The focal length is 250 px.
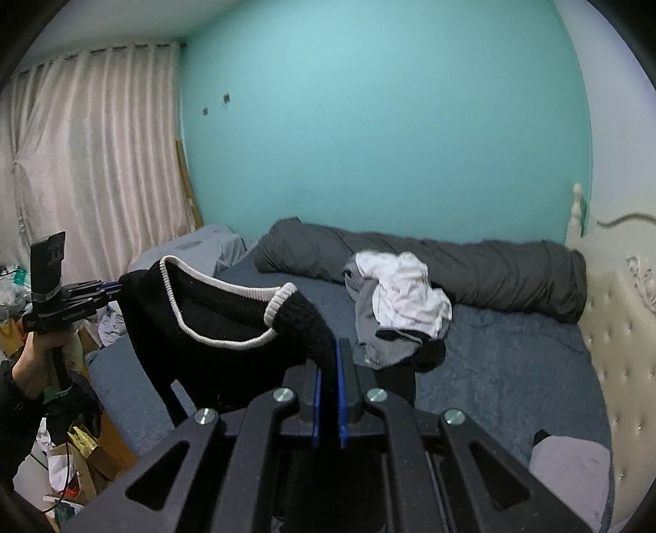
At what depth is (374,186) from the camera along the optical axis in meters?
1.279

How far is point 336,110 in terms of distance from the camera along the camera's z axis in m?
1.165

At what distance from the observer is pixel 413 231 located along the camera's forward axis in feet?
4.212

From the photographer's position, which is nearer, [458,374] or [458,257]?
[458,374]

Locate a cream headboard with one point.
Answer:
(615,353)

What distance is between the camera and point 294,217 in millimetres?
1543

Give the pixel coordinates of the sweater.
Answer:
(213, 324)

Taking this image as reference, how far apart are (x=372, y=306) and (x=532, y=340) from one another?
678 millimetres

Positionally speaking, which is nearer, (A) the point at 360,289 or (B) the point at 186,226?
(A) the point at 360,289

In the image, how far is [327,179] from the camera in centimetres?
139.1

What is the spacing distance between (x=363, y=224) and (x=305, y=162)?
51.8 centimetres

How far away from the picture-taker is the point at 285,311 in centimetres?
10.0

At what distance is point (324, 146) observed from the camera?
1301mm

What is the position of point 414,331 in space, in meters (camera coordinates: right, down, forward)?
(0.297, 0.169, 0.818)

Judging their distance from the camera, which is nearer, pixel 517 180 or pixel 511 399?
pixel 511 399

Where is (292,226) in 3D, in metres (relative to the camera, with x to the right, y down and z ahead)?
(-0.202, -0.322, 1.439)

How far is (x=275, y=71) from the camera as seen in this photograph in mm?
1175

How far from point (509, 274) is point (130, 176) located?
2.469 m

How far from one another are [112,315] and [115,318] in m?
0.030
